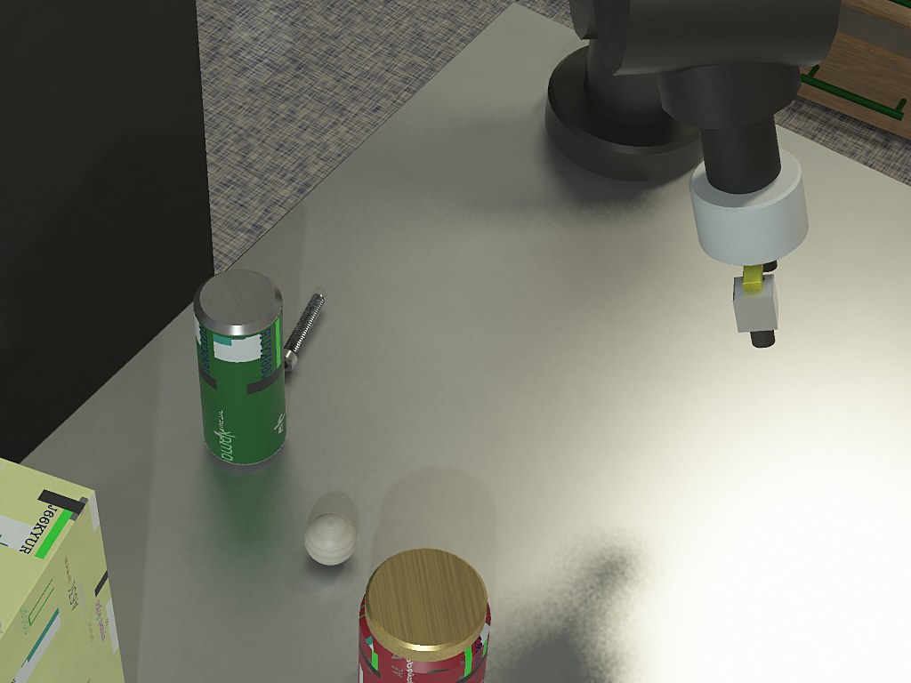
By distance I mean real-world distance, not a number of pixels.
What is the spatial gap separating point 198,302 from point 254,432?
104 millimetres

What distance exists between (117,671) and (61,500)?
160 millimetres

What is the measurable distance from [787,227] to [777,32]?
137 millimetres

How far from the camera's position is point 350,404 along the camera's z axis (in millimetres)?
1275

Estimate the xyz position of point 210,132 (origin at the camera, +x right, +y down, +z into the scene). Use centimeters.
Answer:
(-31.1, -26.5, 245.3)

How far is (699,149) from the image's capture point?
1427mm

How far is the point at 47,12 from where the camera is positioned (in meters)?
1.629

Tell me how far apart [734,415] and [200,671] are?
394mm

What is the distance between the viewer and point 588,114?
142.0 centimetres

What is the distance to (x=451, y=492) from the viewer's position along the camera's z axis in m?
1.231

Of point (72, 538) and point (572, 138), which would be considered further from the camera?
point (572, 138)

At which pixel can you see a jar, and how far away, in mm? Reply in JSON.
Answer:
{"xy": [423, 621], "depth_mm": 1053}

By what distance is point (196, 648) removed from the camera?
114.7 cm

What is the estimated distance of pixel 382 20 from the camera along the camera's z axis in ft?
8.579

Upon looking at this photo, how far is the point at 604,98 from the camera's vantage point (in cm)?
140.7

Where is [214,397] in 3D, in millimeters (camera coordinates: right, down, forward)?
(-148, 35, 1189)

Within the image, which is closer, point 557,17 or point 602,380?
point 602,380

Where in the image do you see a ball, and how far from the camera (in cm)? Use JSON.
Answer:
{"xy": [330, 538], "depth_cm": 116.8}

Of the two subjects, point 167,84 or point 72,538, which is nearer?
point 72,538
